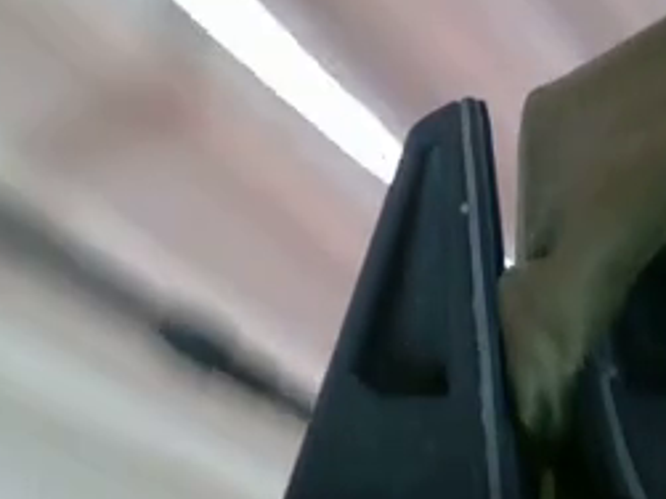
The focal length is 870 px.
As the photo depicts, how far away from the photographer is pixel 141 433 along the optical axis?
3.506 ft

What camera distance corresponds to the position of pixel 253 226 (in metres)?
0.90

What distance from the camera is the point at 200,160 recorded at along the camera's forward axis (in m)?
0.83

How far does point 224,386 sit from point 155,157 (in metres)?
0.33

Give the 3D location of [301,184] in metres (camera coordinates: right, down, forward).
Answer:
(-0.030, -0.066, 0.865)

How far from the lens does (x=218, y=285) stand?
0.93m

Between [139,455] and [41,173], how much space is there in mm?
426

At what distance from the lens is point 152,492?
1.14 metres

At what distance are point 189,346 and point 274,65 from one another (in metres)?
0.36

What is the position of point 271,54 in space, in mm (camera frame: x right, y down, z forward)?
(-53, -172, 757)

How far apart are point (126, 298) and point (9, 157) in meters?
0.20

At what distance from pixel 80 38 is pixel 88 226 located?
7.57 inches

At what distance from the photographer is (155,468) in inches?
43.66

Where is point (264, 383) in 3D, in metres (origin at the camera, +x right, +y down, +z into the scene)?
(-0.078, 0.156, 1.055)

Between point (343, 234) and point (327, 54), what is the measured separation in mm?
224

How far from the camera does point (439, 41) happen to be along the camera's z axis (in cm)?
78.7

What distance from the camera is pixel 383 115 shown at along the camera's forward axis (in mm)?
838

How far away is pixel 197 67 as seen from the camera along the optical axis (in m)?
0.76
